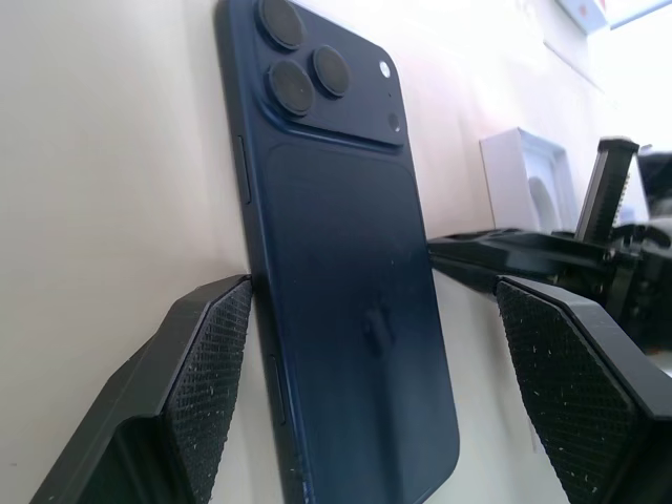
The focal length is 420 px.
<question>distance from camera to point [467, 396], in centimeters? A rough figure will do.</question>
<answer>It's 17cm away.</answer>
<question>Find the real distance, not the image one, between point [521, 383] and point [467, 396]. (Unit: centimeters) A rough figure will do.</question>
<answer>About 9cm, straight-line.</answer>
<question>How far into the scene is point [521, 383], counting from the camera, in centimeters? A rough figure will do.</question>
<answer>That's 9cm.</answer>
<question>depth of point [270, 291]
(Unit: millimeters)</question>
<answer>Around 99mm.</answer>
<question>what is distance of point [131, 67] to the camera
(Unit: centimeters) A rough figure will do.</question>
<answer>I'd estimate 9cm.</answer>
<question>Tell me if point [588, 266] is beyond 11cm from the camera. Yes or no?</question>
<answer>Yes</answer>
